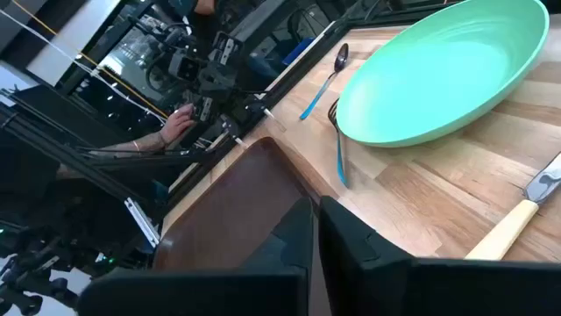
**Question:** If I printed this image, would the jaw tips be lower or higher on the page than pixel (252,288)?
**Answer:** Higher

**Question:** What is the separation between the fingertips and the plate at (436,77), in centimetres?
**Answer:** 36.4cm

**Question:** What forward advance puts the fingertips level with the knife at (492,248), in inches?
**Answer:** 3.0in

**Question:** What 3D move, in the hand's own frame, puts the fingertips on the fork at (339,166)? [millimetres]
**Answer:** 66mm right, 96mm down, 276mm forward

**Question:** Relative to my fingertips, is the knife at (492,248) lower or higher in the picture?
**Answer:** Lower

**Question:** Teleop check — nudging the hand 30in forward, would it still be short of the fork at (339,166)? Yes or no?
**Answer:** No

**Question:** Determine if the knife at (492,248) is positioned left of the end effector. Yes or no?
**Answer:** No

